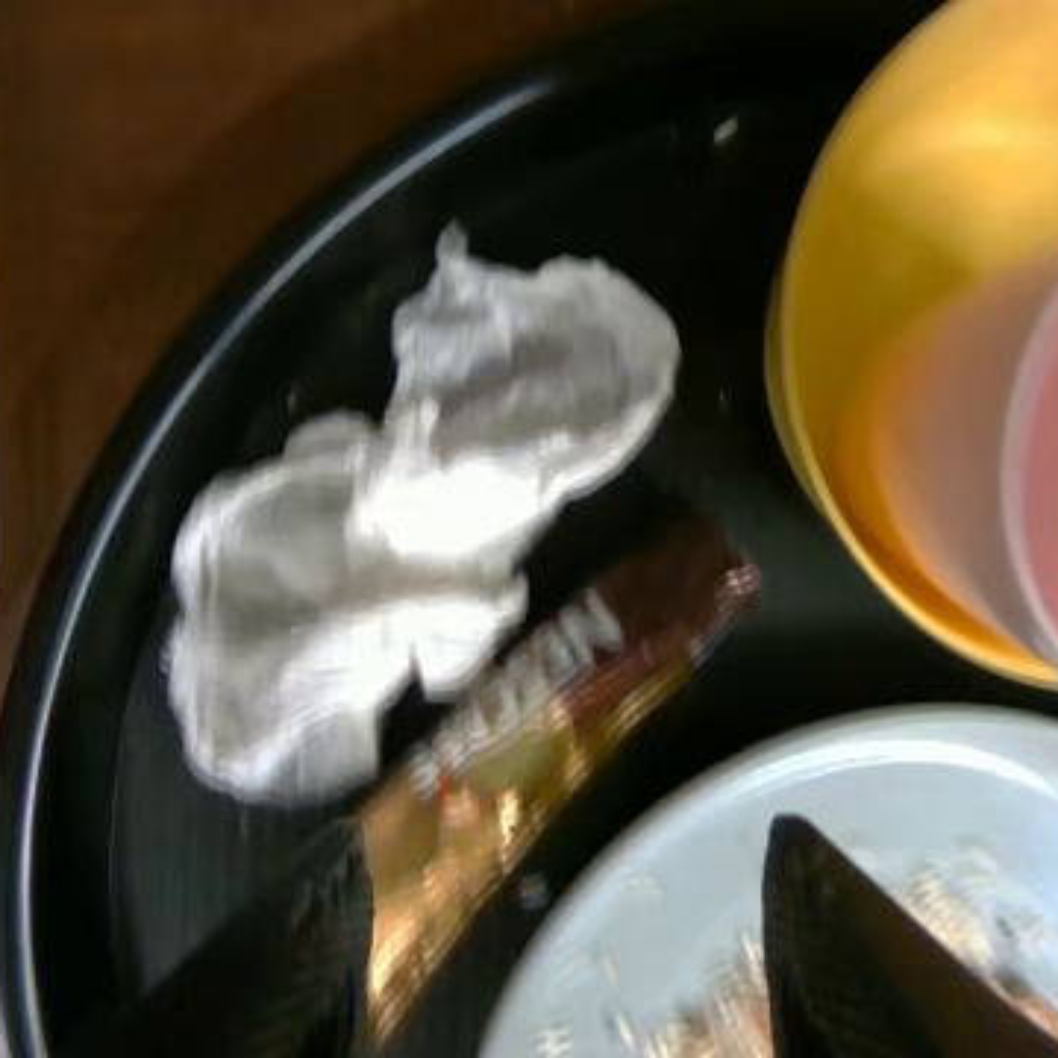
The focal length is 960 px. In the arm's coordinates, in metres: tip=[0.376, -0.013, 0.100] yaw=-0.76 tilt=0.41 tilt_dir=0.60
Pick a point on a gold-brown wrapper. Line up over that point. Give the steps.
Gold-brown wrapper: at (548, 721)
Where the gripper would land: (526, 672)
Error right in the image ≈ 0.005 m
Error up in the image ≈ -0.009 m
Image right, in the arm's axes = (cos(yaw), sin(yaw)) = (cos(-0.76), sin(-0.76)) = (0.725, -0.689)
Image up, in the arm's axes = (-sin(yaw), cos(yaw)) = (0.689, 0.725)
Move = error right × image right + error up × image up = 0.005 × (0.725, -0.689) + (-0.009) × (0.689, 0.725) = (-0.003, -0.010) m
Goal = tip + move = (0.376, -0.013) + (-0.003, -0.010) = (0.373, -0.023) m
Length of the move = √((-0.003)² + (-0.010)²) = 0.010 m
Already lined up (within 0.02 m)? 0.010 < 0.02, so yes
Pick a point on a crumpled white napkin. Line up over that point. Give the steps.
Crumpled white napkin: at (427, 504)
Where the gripper would land: (526, 672)
Error right in the image ≈ -0.018 m
Error up in the image ≈ 0.035 m
Image right, in the arm's axes = (cos(yaw), sin(yaw)) = (cos(-0.76), sin(-0.76)) = (0.725, -0.689)
Image up, in the arm's axes = (-sin(yaw), cos(yaw)) = (0.689, 0.725)
Move = error right × image right + error up × image up = -0.018 × (0.725, -0.689) + 0.035 × (0.689, 0.725) = (0.011, 0.038) m
Goal = tip + move = (0.376, -0.013) + (0.011, 0.038) = (0.387, 0.025) m
Length of the move = √(0.011² + 0.038²) = 0.040 m
Already lined up (within 0.02 m)? 0.040 ≥ 0.02, so no
